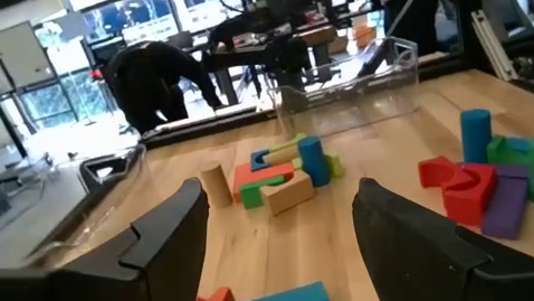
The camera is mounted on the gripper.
For alignment with the blue block at (477, 137), is a rightward move of the end effector required?
yes
What's the remaining forward stroke to the blue block at (477, 137) (centimetres)?
24.3 centimeters
